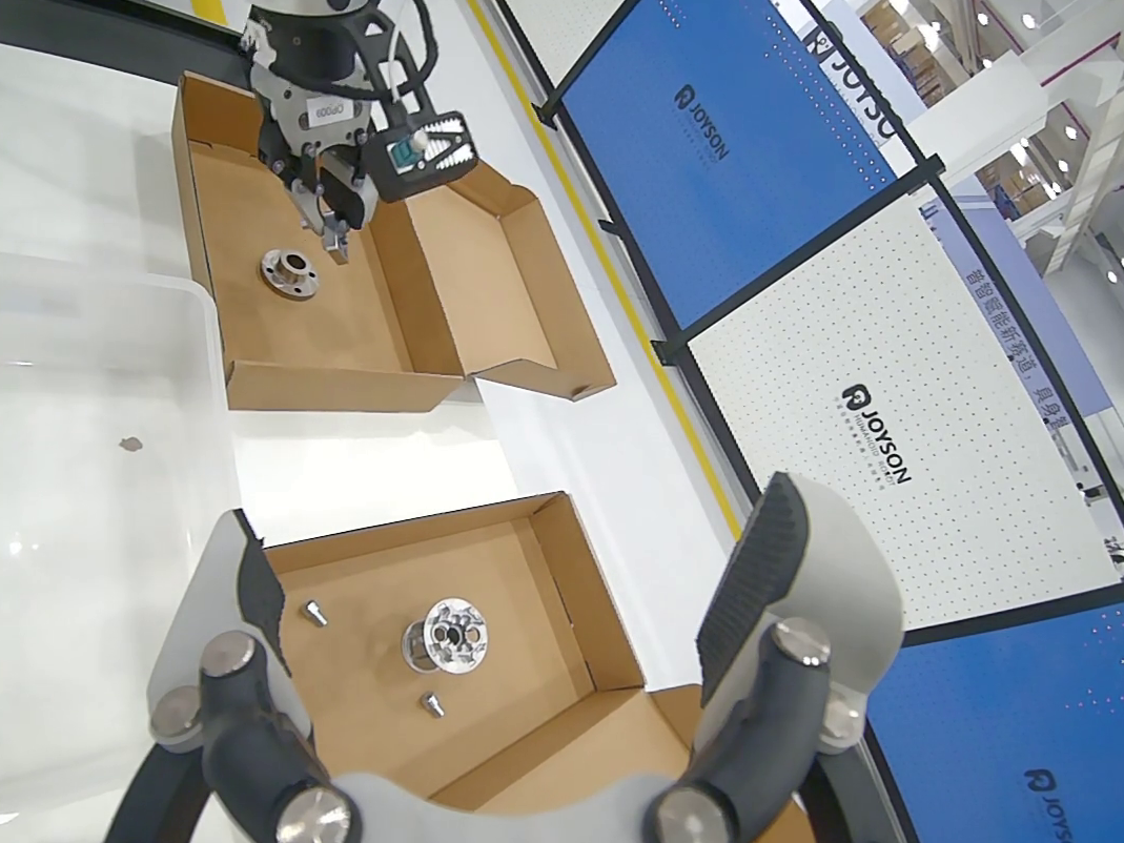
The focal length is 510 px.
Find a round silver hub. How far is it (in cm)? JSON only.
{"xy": [446, 635], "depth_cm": 38.6}
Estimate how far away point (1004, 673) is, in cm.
156.4
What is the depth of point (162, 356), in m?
0.37
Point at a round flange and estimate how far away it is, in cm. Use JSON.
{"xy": [289, 272], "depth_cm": 47.3}
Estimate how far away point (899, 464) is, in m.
1.69
